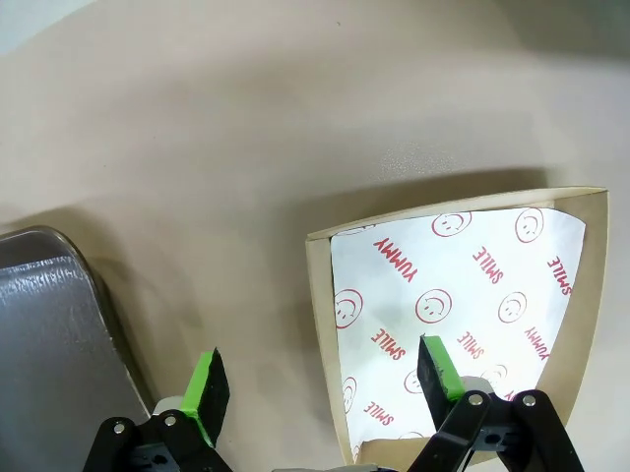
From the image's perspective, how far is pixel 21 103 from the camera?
0.441 ft

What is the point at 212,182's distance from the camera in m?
0.15

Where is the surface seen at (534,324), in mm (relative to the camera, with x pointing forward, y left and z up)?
(161, -117, -45)

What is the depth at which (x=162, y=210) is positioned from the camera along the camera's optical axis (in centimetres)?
14.9

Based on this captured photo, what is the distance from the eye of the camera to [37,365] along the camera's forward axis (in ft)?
0.56

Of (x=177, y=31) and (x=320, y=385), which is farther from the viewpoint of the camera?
(x=320, y=385)

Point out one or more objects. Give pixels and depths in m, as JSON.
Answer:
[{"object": "empty box", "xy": [443, 315], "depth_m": 0.159}]

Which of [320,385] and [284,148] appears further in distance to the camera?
[320,385]

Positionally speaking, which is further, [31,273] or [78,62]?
[31,273]

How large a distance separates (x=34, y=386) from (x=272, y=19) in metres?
0.26

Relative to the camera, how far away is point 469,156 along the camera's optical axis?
0.14 m

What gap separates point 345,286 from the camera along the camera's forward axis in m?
0.15

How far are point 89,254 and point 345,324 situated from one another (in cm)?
13.1

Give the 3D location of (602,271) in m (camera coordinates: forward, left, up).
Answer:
(0.127, -0.134, -0.014)

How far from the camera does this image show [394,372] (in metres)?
0.17

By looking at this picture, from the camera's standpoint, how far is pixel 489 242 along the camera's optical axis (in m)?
0.15

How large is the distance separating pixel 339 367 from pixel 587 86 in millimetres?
188

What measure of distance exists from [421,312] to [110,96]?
0.18 m
